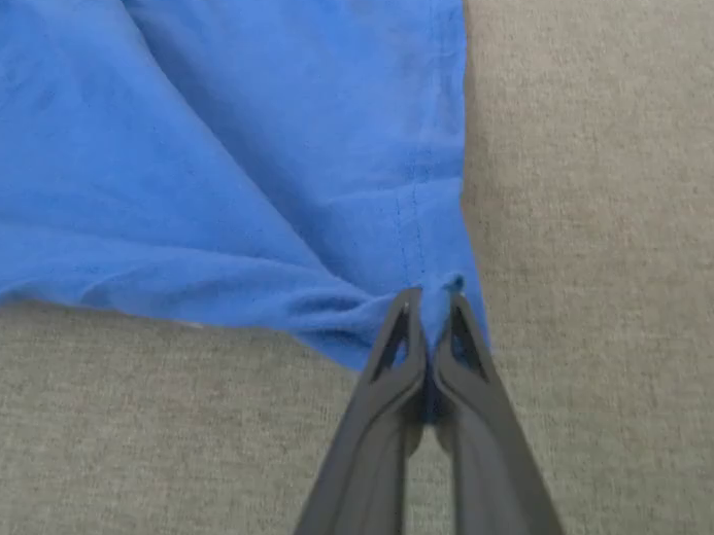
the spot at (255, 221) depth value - 200 mm
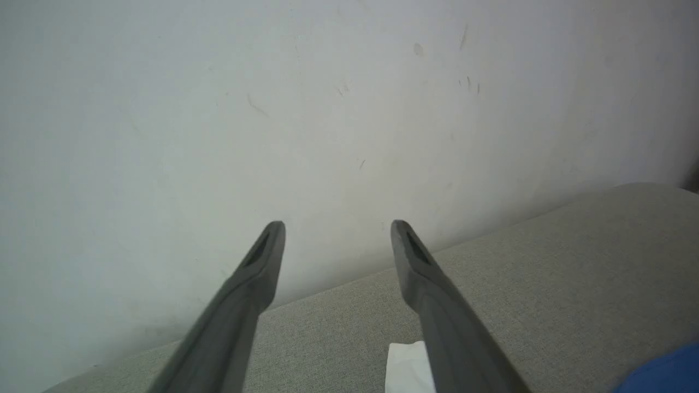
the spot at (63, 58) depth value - 237 mm
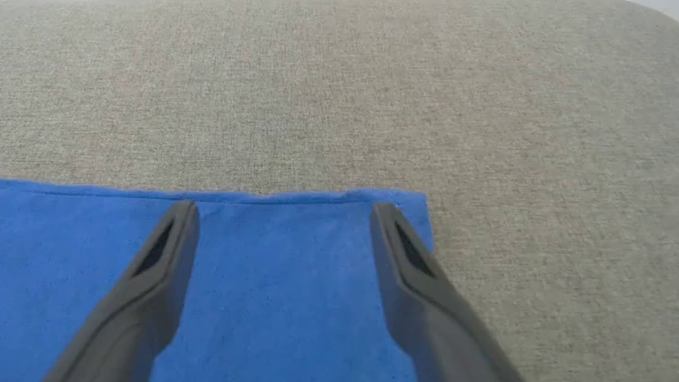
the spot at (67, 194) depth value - 195 mm
